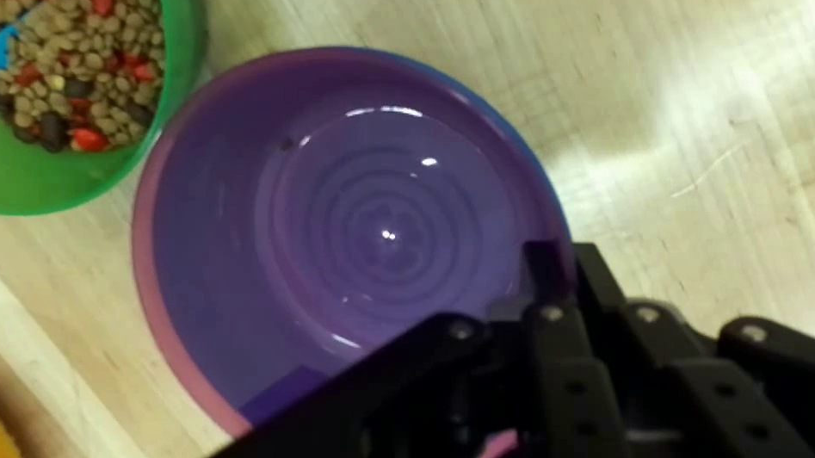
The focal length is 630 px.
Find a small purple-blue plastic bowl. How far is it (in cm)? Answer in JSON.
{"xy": [364, 209], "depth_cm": 19.3}
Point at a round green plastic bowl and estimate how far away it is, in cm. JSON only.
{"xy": [3, 175], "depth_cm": 21.2}
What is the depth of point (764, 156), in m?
0.215
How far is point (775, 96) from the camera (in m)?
0.208
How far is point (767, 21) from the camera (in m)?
0.201
